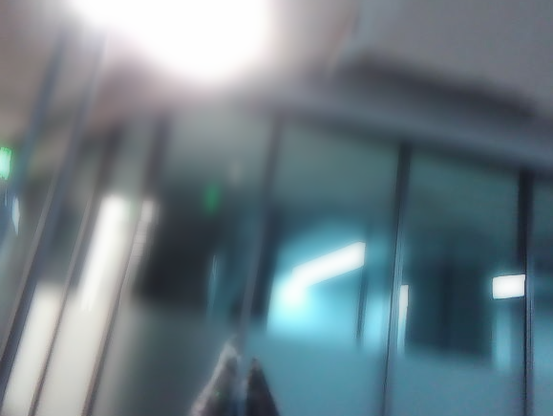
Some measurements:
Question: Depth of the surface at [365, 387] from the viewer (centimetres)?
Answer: 250 cm.

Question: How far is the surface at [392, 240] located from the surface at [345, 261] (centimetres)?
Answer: 32 cm.

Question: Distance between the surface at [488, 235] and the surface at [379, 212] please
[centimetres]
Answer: 72 cm.

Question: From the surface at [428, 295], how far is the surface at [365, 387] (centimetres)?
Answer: 65 cm.

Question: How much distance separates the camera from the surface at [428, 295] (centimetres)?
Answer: 260 cm.

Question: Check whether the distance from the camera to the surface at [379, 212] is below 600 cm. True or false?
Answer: True.

